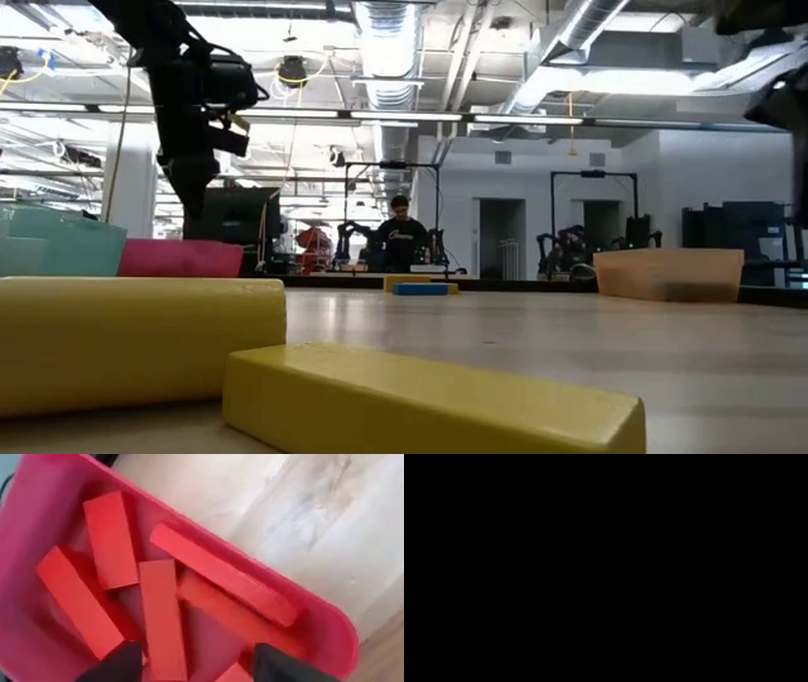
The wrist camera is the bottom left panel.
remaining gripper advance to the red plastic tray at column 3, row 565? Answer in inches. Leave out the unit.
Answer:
3.8
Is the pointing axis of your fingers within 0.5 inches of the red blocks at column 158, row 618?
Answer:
No
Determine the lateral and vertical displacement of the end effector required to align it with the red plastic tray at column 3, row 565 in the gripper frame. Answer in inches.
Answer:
4.3 left, 0.3 up
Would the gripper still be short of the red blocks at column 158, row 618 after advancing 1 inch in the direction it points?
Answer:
Yes
